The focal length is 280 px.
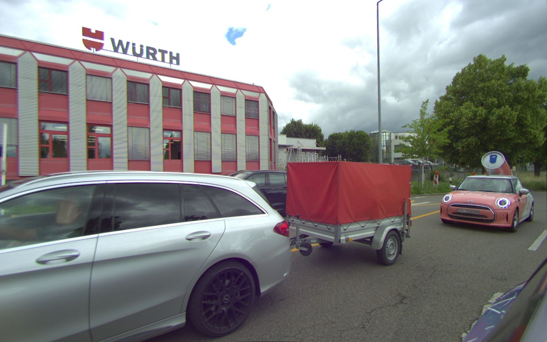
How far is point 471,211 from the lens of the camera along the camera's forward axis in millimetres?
7404

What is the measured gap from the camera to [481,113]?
22.2 metres

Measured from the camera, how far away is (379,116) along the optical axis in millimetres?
16706

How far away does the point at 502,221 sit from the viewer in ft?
22.9

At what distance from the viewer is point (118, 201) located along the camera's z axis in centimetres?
238

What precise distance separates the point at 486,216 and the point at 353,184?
209 inches

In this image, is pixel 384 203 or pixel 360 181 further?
pixel 384 203

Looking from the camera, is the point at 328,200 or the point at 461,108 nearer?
the point at 328,200

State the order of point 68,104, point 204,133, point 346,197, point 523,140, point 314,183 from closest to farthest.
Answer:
1. point 346,197
2. point 314,183
3. point 68,104
4. point 204,133
5. point 523,140

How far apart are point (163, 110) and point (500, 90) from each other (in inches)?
1017

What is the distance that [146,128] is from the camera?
18293 mm

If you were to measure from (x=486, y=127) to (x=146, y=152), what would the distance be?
2686 centimetres

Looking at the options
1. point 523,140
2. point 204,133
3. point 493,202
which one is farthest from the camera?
point 523,140

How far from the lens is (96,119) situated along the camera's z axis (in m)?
16.6

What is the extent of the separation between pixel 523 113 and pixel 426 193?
39.4 ft

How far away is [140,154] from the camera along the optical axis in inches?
709

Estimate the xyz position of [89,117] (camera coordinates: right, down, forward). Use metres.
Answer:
(-10.51, -2.80, 16.43)

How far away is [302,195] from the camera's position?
4663mm

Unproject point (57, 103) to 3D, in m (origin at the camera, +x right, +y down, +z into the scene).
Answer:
(-11.76, -3.44, 15.68)

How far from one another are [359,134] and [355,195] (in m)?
75.3

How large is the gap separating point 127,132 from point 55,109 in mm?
3719

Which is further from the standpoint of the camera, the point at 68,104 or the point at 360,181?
the point at 68,104

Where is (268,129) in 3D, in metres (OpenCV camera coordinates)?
(-0.08, -3.17, 24.14)
